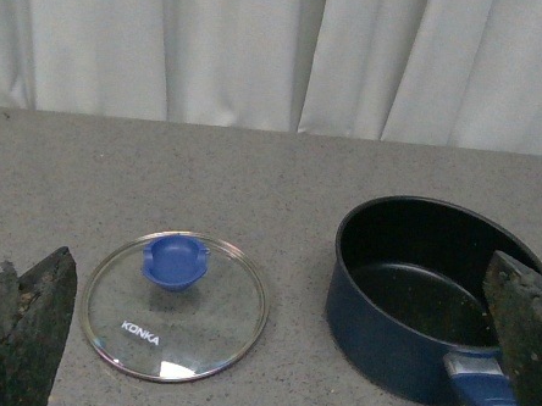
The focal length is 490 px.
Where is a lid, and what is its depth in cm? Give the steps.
Position in the image: (176, 304)
Edges: (174, 232), (174, 381)
Size in pixels = 381 - 232 = 149 px
True size ~ 12.5 cm
Distance from the camera = focal length * true size / size in pixels = 490 * 12.5 / 149 = 41.1 cm
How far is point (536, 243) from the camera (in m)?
0.556
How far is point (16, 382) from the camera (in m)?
0.075
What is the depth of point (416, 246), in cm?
48.4
